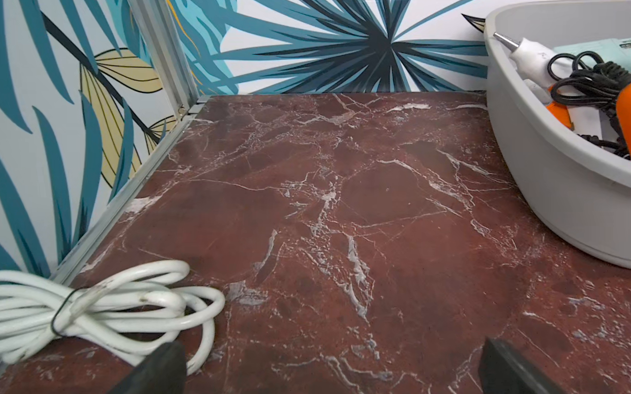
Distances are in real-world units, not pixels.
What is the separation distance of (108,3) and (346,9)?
287 mm

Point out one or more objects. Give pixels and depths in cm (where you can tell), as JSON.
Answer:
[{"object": "box", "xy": [609, 218], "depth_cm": 17.9}, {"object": "coiled white cable", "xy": [81, 309]}]

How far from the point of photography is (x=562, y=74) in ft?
0.860

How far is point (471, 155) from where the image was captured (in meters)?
0.311

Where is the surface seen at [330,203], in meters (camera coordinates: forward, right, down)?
(0.283, 0.014, 0.005)

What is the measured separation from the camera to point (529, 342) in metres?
0.188

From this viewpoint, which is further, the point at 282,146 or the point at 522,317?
the point at 282,146

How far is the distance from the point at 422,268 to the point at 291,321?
10.0 cm

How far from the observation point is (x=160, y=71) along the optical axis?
45.0cm

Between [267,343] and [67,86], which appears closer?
[267,343]

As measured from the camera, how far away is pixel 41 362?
215mm

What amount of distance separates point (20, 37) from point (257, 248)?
0.277 metres

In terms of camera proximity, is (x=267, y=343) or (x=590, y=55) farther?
(x=590, y=55)

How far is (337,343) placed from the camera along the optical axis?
200 millimetres

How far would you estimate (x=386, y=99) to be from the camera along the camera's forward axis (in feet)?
1.325

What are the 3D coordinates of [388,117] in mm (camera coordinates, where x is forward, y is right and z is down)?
(373, 91, -92)

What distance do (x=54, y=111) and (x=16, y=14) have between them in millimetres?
81

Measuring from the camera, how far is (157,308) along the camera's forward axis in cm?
21.9
